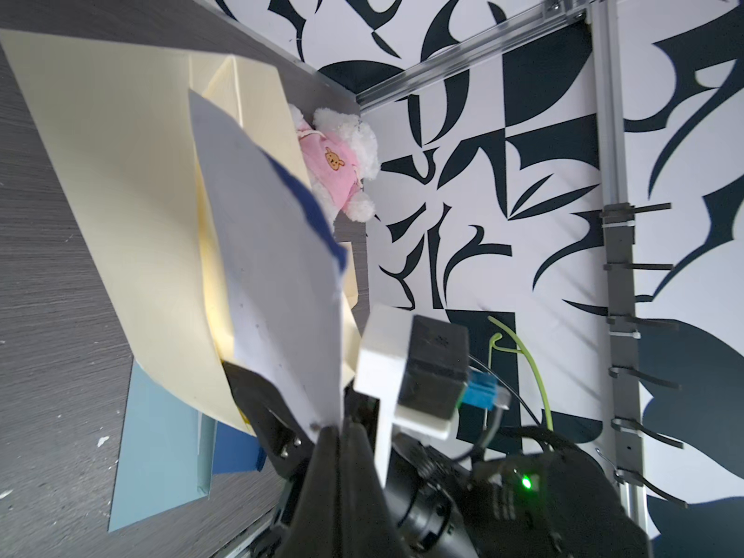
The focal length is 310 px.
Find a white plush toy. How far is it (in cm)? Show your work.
Pixel: (338, 148)
Edges: (329, 109), (358, 221)
Size in the image = √((358 − 329)² + (221 − 109)²) = 116 px
True size ≈ 21.1 cm
Distance from the camera = focal length × true size ÷ size in the image = 310 × 21.1 ÷ 116 = 56.4 cm
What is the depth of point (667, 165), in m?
0.464
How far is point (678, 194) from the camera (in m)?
0.458
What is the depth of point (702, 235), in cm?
44.4
